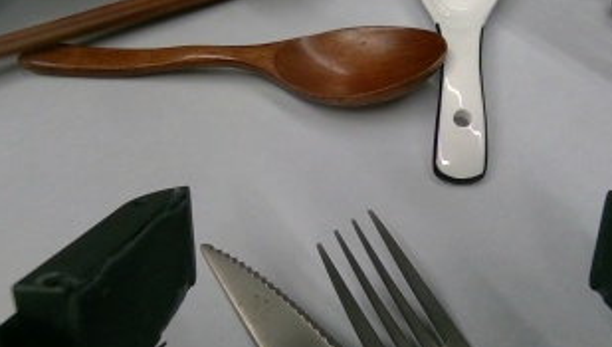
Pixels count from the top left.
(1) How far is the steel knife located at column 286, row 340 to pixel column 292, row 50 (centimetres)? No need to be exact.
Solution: 10
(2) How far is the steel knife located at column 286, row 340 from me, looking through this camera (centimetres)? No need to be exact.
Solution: 12
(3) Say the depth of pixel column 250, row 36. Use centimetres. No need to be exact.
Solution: 20
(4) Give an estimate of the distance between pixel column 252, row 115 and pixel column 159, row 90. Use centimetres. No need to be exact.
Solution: 5
